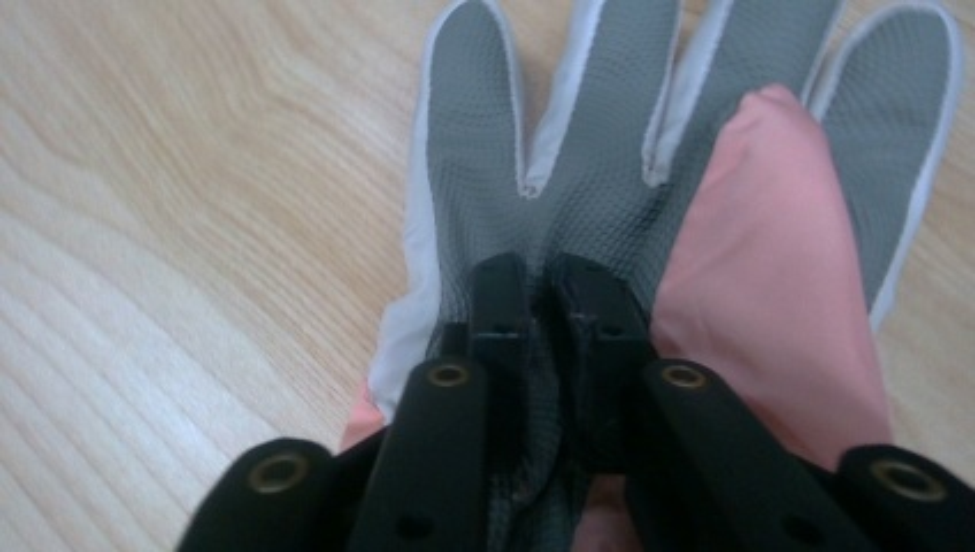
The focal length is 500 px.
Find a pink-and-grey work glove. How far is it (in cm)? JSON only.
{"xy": [725, 175], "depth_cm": 10.1}
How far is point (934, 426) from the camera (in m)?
0.12
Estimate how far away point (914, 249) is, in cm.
12.9
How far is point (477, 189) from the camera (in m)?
0.10
